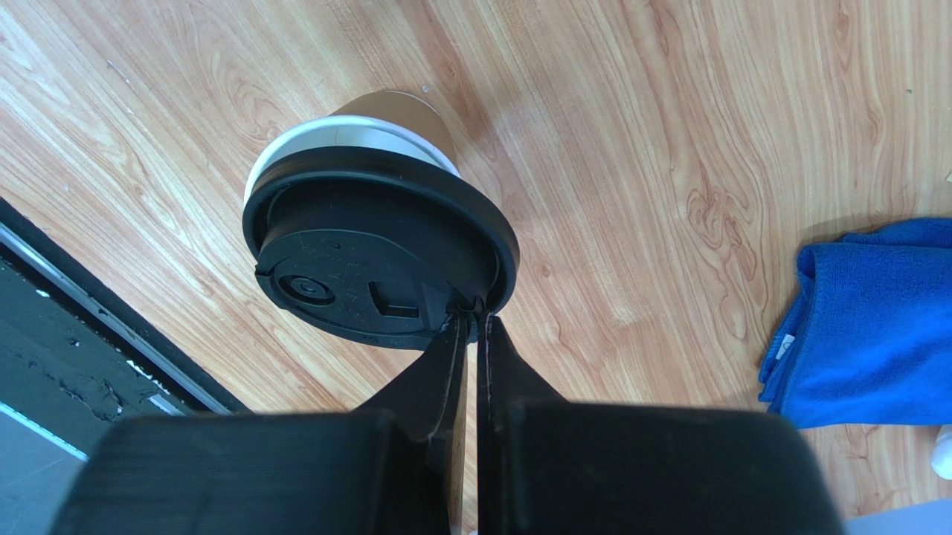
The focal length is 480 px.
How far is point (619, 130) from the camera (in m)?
0.256
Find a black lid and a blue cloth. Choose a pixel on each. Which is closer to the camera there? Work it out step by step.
Black lid: pixel (384, 246), depth ≈ 12.9 cm
Blue cloth: pixel (860, 370), depth ≈ 31.1 cm
Compare the depths: 12.9 < 31.1
Closer to the camera: black lid
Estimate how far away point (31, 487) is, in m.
0.429
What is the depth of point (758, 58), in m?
0.235
